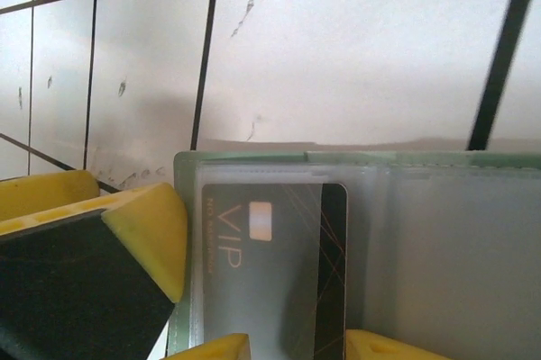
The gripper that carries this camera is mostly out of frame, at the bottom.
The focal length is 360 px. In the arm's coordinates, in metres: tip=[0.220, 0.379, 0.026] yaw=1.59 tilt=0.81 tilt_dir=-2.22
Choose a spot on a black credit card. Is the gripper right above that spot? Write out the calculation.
Black credit card: pixel (270, 270)
Going straight down, the gripper lands at: (319, 340)
Offset right in the picture ≈ -0.016 m
Offset up in the picture ≈ 0.019 m
Picture right, in the arm's axes = (cos(yaw), sin(yaw)) = (cos(1.59), sin(1.59)) = (-0.019, 1.000)
Picture up, in the arm's axes = (-sin(yaw), cos(yaw)) = (-1.000, -0.019)
Move = offset right * picture right + offset up * picture up = -0.016 * (-0.019, 1.000) + 0.019 * (-1.000, -0.019) = (-0.019, -0.016) m
New position = tip + move = (0.220, 0.379) + (-0.019, -0.016) = (0.201, 0.363) m
Length of the move = sqrt((-0.019)^2 + (-0.016)^2) = 0.025 m
Lined up (within 0.02 m)? 0.025 >= 0.02, so no
